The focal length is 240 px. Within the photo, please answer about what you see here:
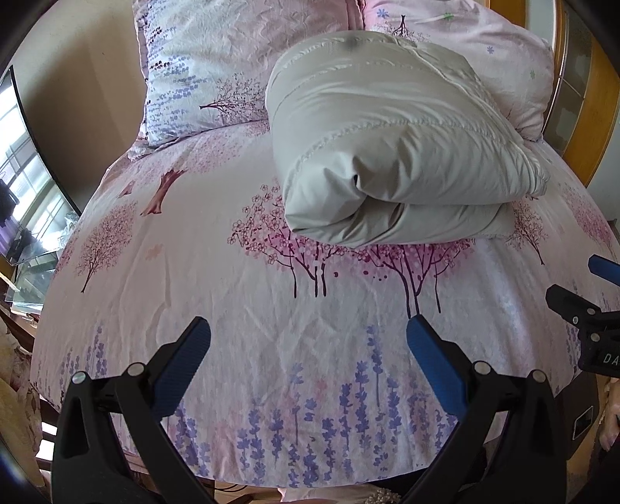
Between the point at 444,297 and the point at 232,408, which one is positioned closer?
the point at 232,408

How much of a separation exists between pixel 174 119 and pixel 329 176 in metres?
0.415

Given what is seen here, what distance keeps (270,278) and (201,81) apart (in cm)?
38.3

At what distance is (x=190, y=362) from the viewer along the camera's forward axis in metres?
0.085

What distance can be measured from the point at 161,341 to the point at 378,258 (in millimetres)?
205

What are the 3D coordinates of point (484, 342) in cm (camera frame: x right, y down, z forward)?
(14.6, 7.4, 14.9)

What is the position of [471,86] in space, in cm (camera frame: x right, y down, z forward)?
(17.1, -17.6, 16.0)

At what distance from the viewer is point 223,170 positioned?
0.303 metres

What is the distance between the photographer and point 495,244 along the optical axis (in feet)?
0.667

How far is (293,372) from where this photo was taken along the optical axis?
0.154 meters

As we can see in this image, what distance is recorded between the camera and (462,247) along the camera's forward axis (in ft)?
0.675

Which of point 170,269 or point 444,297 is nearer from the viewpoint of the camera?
point 444,297

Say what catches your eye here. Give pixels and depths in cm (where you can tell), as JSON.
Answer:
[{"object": "window", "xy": [27, 217]}, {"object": "folded puffy jacket", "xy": [391, 128], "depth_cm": 10.8}, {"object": "pillows", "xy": [217, 58], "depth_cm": 29.1}]

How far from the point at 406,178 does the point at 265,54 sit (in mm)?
382

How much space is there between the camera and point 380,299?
0.183 metres

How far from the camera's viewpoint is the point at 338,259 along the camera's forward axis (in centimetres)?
20.7

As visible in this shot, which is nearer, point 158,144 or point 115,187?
point 115,187

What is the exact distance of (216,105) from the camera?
34.3 cm
